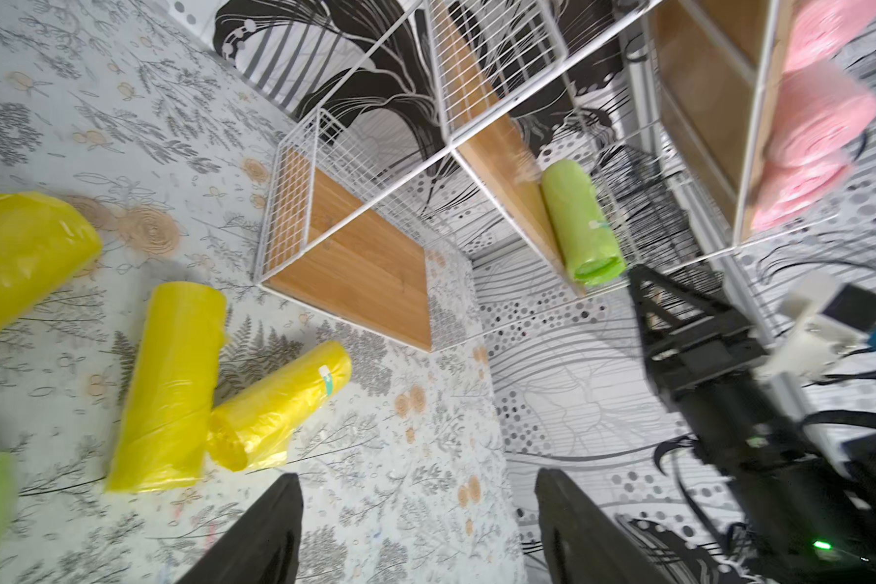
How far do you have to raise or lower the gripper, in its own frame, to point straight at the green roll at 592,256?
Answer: Down by 1.2 inches
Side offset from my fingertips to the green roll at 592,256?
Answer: Right by 7.0 inches
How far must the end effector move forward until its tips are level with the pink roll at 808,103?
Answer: ~7.3 inches
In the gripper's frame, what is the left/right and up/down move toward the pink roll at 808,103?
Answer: Right by 10.1 inches and up by 3.8 inches
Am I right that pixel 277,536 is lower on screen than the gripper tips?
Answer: Yes
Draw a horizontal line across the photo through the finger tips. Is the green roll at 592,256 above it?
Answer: Yes
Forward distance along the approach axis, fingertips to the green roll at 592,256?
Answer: ~10.0 inches
